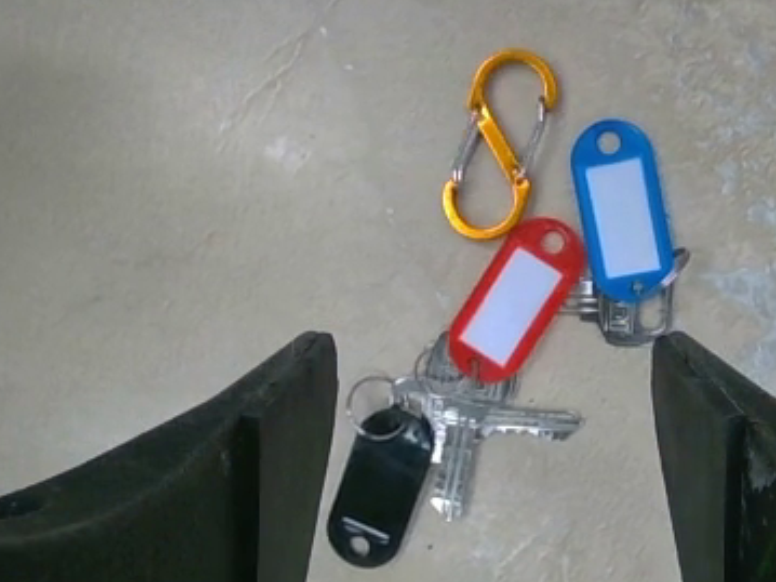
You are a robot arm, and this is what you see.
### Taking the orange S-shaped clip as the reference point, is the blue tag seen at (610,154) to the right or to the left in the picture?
Right.

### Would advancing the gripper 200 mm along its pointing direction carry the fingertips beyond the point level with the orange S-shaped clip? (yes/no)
Yes.

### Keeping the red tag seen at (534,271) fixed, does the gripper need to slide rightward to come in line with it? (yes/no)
Yes.

